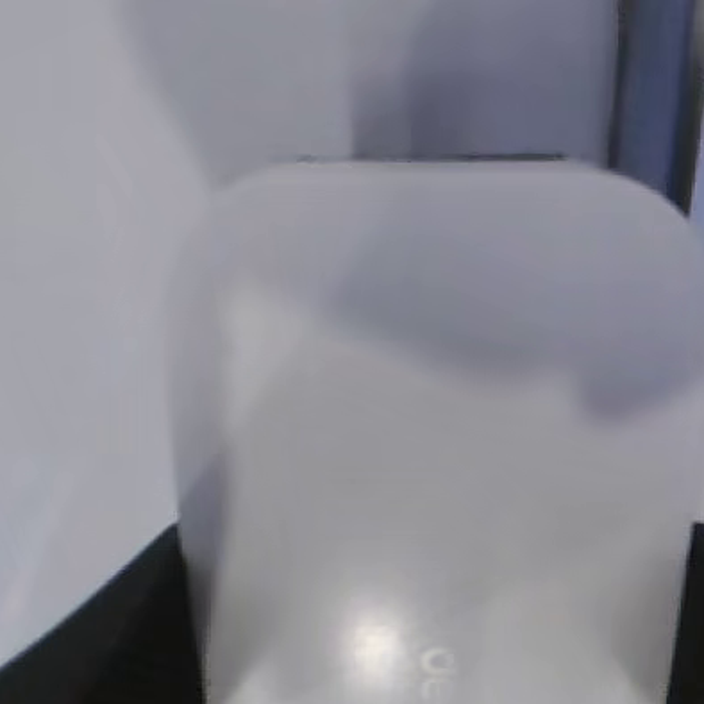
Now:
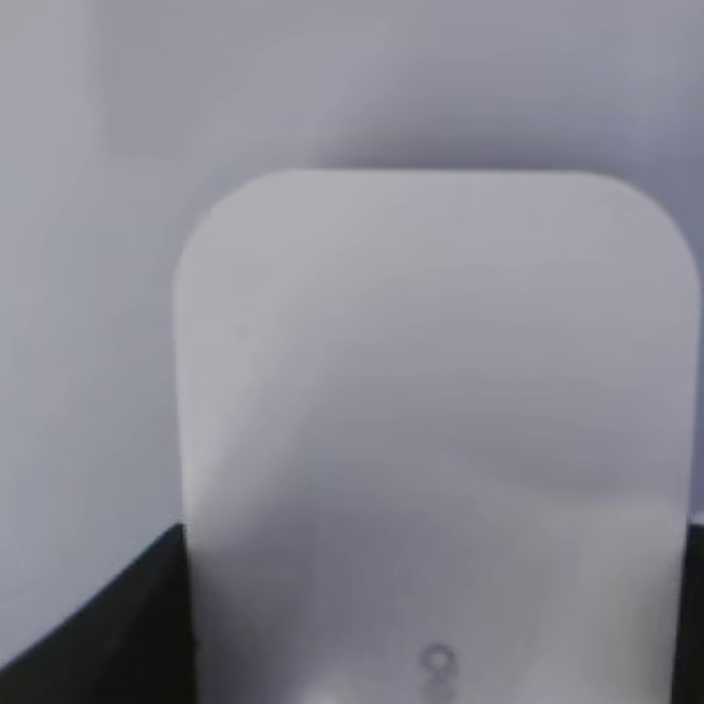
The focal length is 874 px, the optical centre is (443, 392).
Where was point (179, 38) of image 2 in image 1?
out of view
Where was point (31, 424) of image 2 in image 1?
out of view
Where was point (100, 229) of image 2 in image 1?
out of view
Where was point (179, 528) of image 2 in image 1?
on the gripper
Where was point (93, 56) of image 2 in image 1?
out of view
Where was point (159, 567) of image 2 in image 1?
on the gripper
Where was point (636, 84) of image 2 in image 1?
out of view
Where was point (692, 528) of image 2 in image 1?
on the gripper
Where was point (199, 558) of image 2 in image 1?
on the gripper
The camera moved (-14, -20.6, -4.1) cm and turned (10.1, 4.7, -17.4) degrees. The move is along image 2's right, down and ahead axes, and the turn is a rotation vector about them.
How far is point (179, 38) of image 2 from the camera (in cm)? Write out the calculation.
In image 1: out of view, so can't triangulate
Depth ≈ 11.5 cm
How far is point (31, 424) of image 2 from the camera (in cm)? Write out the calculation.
In image 1: out of view, so can't triangulate
Depth ≈ 13.2 cm
